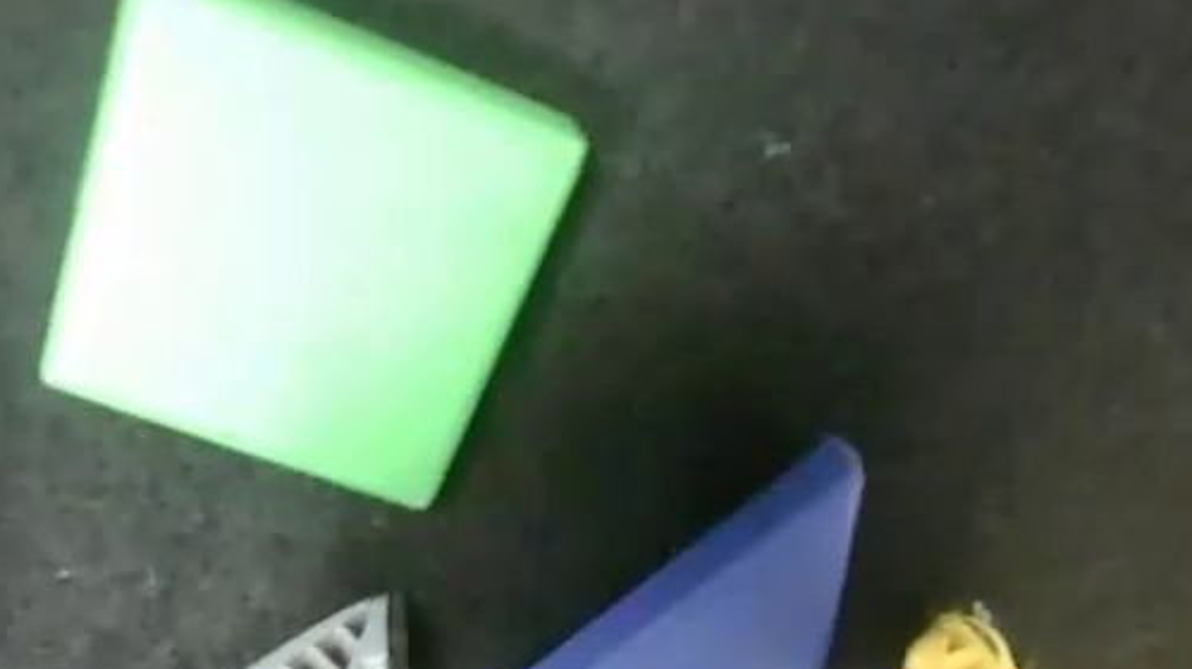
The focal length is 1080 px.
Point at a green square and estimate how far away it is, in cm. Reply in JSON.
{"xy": [318, 211], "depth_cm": 8.2}
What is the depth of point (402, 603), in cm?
11.0
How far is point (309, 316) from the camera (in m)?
0.086
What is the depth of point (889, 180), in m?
0.090
